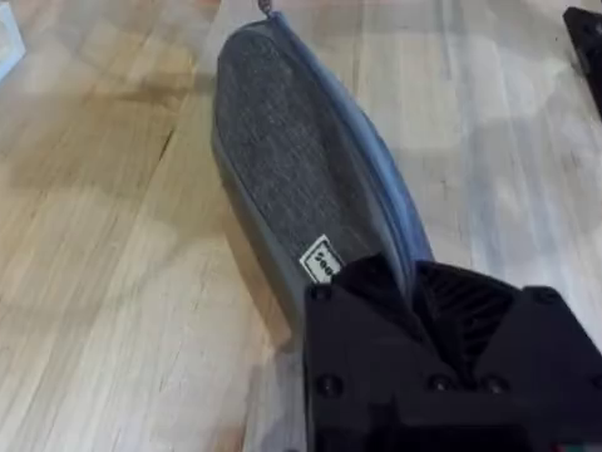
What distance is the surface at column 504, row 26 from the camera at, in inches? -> ~19.6 in
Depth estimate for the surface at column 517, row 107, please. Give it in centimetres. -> ~42.7 cm
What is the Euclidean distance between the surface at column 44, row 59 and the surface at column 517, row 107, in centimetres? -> ~40.3 cm
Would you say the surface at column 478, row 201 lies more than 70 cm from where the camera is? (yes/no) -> No
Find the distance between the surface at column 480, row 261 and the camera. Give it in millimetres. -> ~323 mm
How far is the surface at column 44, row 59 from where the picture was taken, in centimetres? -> ~34.5 cm
